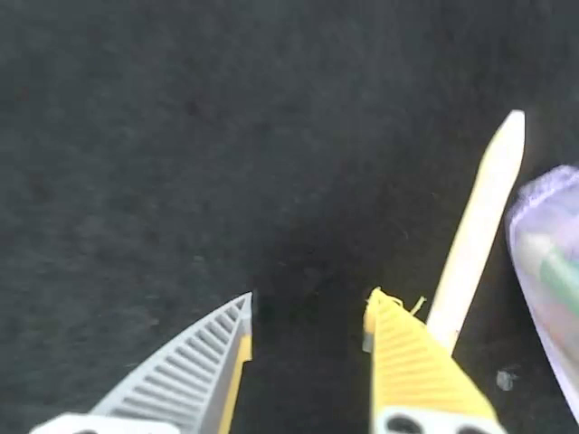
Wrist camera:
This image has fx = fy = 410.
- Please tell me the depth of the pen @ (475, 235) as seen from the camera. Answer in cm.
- about 15.5 cm
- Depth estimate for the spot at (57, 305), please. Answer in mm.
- about 140 mm
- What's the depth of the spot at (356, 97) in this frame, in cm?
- about 13.9 cm
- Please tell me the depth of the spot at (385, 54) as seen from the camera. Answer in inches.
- about 5.4 in
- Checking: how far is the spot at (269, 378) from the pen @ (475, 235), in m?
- about 0.095 m
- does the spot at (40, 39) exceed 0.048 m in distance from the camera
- yes
